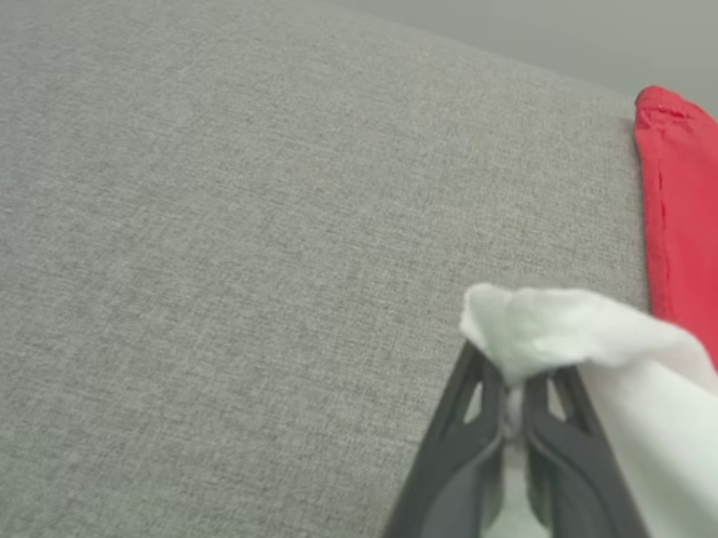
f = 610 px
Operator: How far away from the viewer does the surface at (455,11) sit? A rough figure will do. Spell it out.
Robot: six hundred nine millimetres
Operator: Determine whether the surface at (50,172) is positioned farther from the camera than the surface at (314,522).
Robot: yes
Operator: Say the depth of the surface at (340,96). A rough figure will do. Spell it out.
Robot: two hundred ninety-three millimetres
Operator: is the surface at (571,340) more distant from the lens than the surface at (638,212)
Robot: no
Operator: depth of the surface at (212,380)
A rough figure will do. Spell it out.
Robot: one hundred seventy-six millimetres
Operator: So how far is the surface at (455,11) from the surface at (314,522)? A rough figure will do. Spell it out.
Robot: five hundred sixty-nine millimetres
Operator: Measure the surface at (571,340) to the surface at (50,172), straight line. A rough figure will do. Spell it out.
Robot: two hundred ten millimetres
